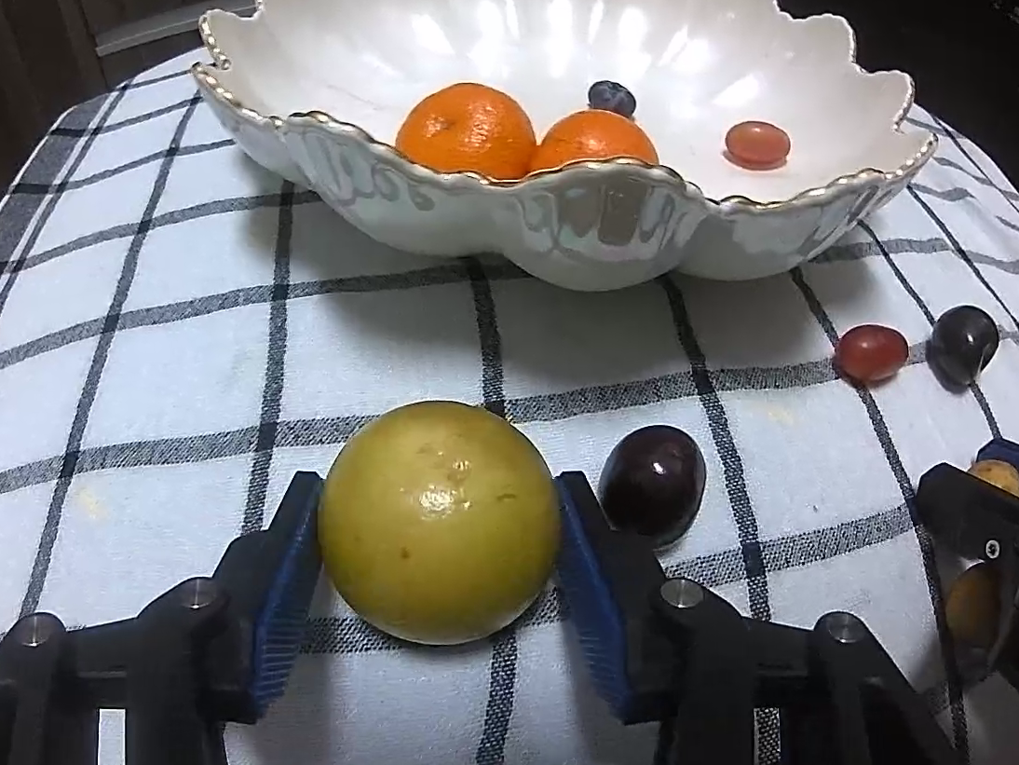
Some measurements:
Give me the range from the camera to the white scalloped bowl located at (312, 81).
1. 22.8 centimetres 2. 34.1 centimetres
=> 1.
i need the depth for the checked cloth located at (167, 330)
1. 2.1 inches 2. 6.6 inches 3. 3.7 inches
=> 2.
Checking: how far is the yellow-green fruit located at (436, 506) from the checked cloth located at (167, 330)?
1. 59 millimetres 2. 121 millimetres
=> 2.
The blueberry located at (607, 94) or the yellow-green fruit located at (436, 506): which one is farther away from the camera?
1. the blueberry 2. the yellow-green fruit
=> 1.
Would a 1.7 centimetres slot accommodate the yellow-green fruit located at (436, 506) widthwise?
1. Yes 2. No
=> 2.
